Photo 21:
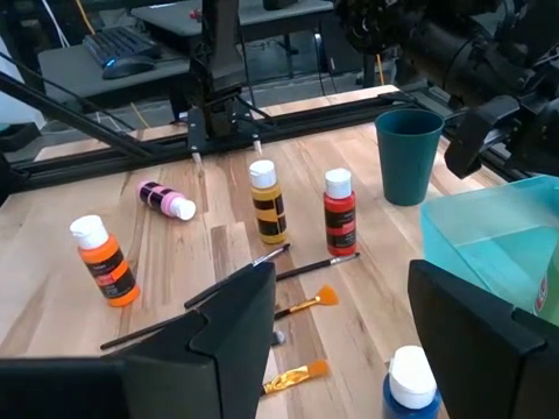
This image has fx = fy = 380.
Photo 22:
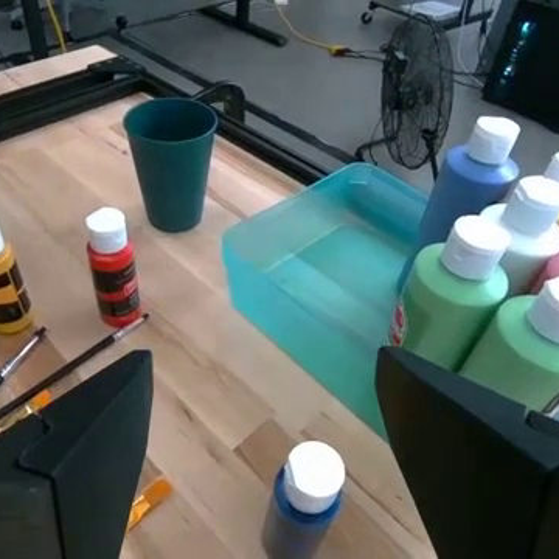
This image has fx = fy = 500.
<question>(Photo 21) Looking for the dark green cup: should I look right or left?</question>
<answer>right</answer>
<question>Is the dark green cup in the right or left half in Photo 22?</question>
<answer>left</answer>
